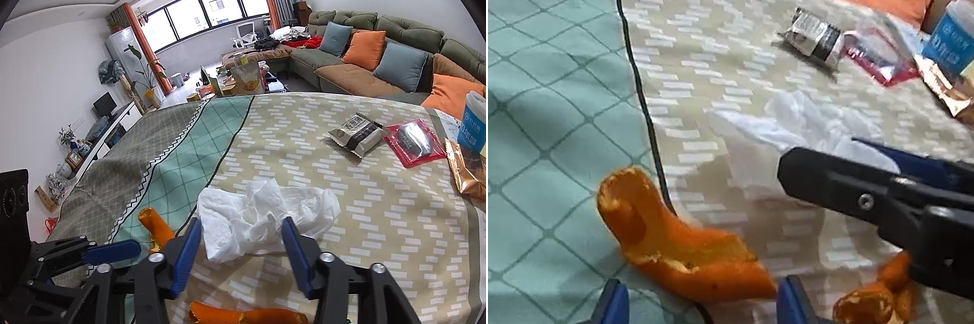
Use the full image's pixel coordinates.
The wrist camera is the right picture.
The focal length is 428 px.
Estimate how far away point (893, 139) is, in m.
0.251
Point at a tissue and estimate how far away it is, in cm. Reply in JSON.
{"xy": [794, 128], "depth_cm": 18.6}
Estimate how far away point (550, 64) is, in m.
0.179
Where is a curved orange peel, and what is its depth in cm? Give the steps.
Location: (677, 238)
Edge pixels: (597, 191), (753, 300)
Span in the image = sqrt((753 - 597)^2 + (300 - 191)^2) = 190 px
Actual span ≈ 6.0 cm
Distance = focal length * actual span / span in the image = 428 * 6.0 / 190 = 13.5 cm
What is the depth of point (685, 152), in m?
0.180
